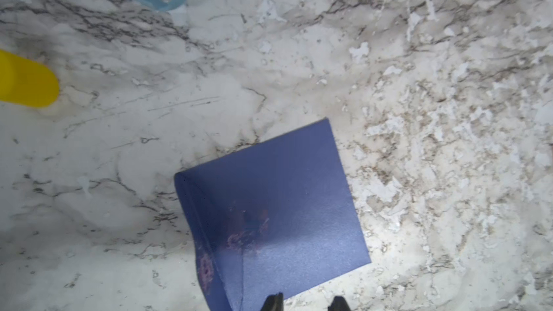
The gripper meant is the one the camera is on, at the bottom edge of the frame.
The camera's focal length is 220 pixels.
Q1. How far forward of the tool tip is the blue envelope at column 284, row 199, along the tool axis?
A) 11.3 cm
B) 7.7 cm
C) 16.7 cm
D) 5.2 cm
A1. B) 7.7 cm

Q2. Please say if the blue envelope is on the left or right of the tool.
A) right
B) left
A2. B) left

